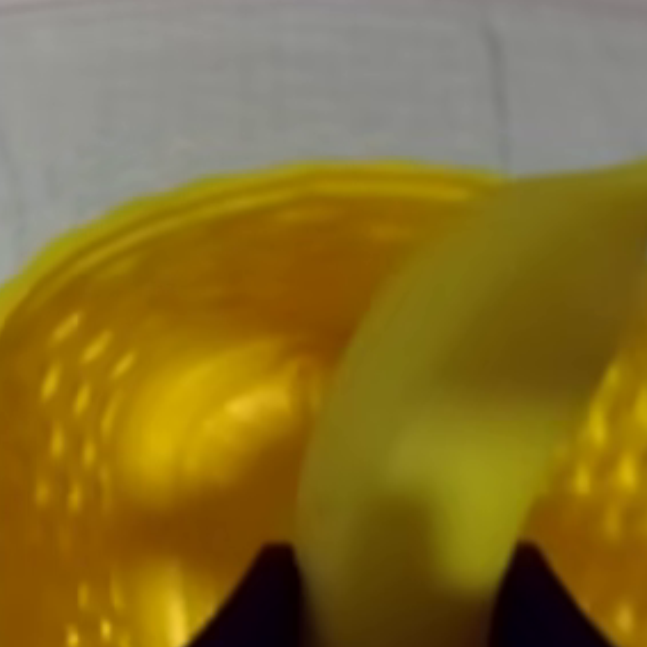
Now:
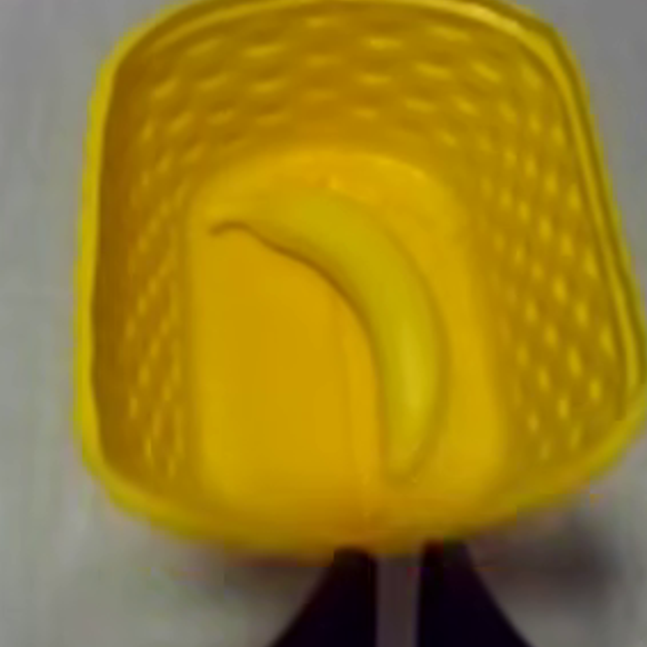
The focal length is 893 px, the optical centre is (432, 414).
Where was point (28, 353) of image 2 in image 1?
out of view
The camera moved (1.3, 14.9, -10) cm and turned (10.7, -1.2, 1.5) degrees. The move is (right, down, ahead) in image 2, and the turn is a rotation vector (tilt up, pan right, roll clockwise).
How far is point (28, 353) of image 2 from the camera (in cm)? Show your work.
Match in image 1: out of view, so can't triangulate
Depth by eye ≈ 35.8 cm
